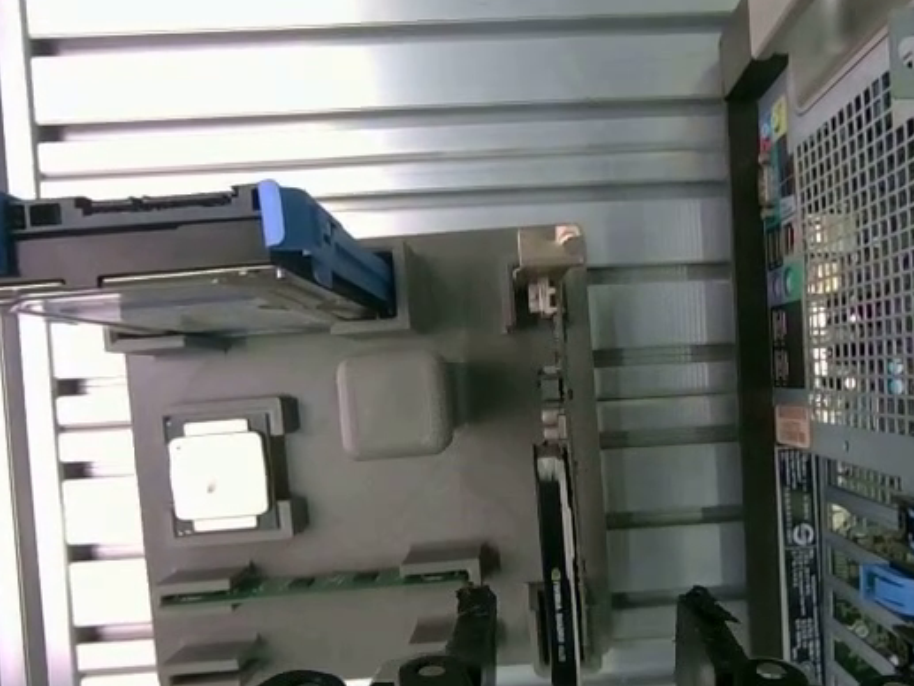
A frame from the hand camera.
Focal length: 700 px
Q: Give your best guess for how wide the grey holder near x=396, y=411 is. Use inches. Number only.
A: 1.2
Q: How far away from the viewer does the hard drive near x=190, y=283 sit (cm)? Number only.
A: 18.3
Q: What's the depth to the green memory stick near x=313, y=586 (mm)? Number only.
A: 313
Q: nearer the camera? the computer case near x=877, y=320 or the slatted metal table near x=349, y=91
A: computer case
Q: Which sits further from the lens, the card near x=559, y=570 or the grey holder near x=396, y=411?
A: card
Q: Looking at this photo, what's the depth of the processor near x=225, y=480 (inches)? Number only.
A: 12.2
